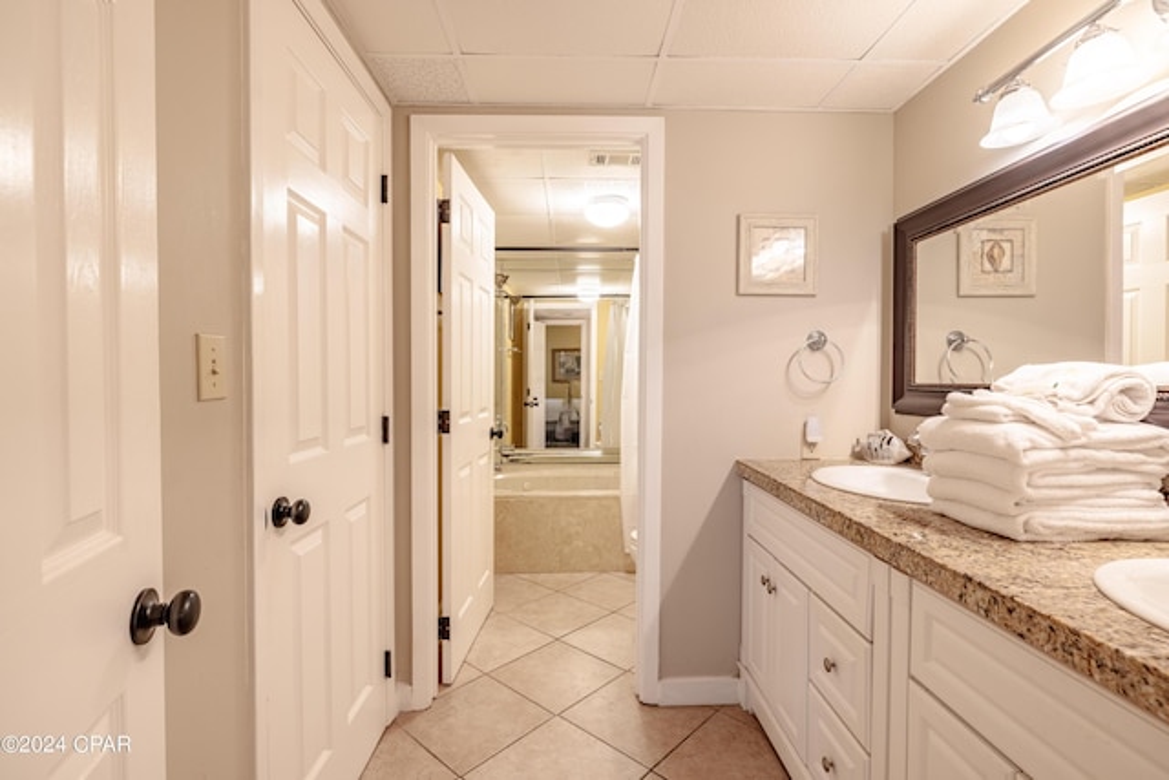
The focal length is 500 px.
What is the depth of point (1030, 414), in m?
0.944
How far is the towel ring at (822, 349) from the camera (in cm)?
188.1
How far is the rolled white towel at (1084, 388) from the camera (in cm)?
98.1
